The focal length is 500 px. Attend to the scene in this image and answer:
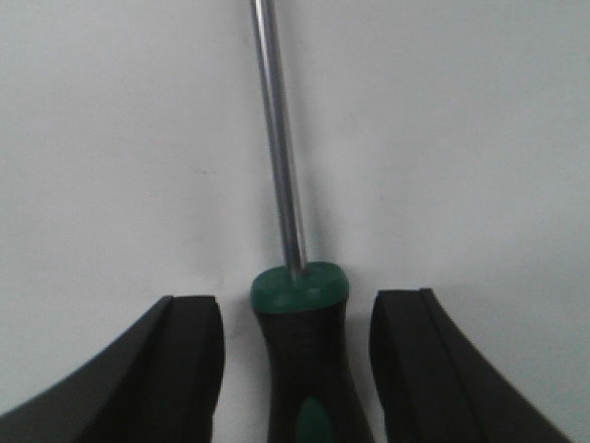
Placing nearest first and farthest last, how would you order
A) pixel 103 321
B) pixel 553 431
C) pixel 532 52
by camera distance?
pixel 553 431, pixel 532 52, pixel 103 321

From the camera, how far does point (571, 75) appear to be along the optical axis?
0.131 metres

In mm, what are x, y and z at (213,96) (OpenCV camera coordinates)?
(-23, -35, 137)

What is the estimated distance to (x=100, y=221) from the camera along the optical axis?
0.146 m

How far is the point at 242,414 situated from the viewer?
155 mm

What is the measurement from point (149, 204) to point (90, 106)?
0.032 m

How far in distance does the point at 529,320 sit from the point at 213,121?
0.107m

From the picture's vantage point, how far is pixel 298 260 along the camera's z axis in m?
0.127

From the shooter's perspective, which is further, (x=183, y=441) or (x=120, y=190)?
(x=120, y=190)

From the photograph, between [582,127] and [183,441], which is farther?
[582,127]

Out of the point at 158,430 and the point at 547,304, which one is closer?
the point at 158,430

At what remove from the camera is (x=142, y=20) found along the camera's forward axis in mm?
134

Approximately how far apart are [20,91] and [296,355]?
0.347 feet

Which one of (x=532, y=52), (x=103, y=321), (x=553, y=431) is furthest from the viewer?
(x=103, y=321)

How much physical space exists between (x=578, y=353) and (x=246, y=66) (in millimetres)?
125

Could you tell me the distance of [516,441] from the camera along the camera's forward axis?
7.0 cm

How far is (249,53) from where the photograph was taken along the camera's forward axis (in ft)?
0.439

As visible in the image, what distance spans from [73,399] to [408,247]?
0.315 feet

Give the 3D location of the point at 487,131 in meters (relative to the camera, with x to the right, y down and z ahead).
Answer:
(0.053, -0.025, 0.135)

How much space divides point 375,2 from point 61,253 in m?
0.115

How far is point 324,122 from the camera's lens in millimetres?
137

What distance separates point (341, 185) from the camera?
140 mm

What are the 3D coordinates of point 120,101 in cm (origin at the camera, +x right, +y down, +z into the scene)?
(-4.9, -3.4, 13.9)
